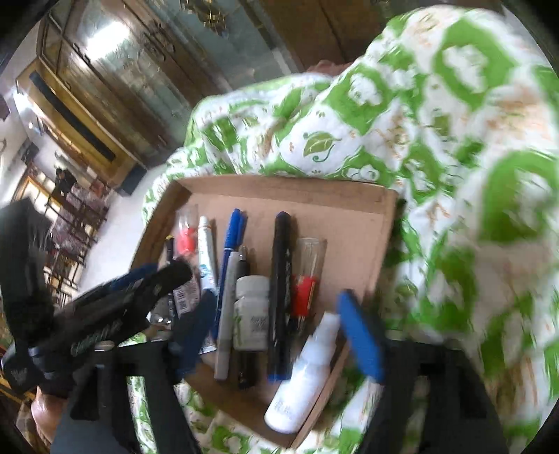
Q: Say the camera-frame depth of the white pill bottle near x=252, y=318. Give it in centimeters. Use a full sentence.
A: The camera sees the white pill bottle near x=252, y=318 at a depth of 14.9 centimeters.
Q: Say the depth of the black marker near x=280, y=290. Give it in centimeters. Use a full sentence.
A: The camera sees the black marker near x=280, y=290 at a depth of 15.1 centimeters.
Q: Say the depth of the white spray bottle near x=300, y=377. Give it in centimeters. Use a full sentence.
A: The camera sees the white spray bottle near x=300, y=377 at a depth of 11.6 centimeters.
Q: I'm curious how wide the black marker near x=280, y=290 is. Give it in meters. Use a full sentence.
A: The span of the black marker near x=280, y=290 from edge to edge is 0.016 meters.
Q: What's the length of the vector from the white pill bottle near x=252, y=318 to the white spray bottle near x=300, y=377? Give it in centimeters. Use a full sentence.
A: The distance from the white pill bottle near x=252, y=318 to the white spray bottle near x=300, y=377 is 5.6 centimeters.
